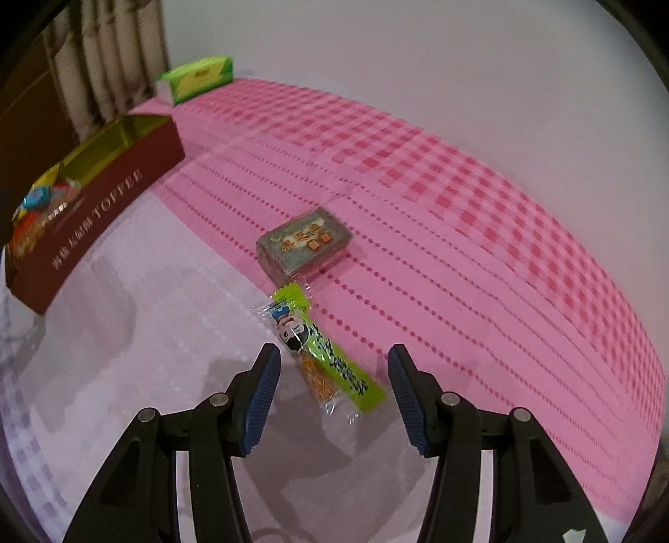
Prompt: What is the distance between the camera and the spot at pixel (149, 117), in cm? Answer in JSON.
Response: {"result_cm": 19.6}

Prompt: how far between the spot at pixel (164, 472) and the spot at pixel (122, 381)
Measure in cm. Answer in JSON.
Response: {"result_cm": 10.9}

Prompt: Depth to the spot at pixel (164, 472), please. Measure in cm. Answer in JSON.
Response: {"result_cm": 4.3}

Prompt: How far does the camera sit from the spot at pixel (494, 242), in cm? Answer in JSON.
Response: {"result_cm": 18.3}

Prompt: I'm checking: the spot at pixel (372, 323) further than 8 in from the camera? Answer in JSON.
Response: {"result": false}

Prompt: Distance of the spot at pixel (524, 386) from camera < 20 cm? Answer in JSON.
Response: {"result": true}

